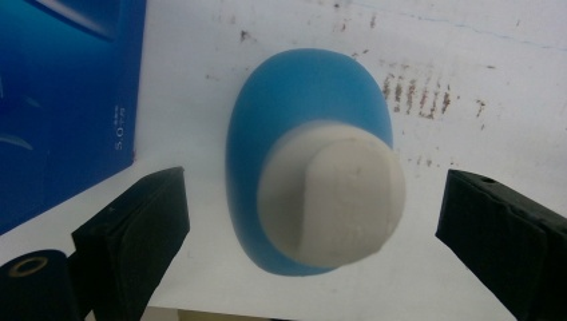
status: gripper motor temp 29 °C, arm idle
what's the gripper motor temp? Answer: The gripper motor is at 29 °C.
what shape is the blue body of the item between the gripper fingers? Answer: It's a rounded oval.
does the spot at pixel (59, 100) sit further than 10 inches away from the lens
Yes or no? Answer: no
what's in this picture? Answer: A blue oval container with a white cap sits on a marked white surface between two black gripper jaws, with part of a glossy blue item at the upper left.
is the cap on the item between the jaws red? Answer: No, it's white.
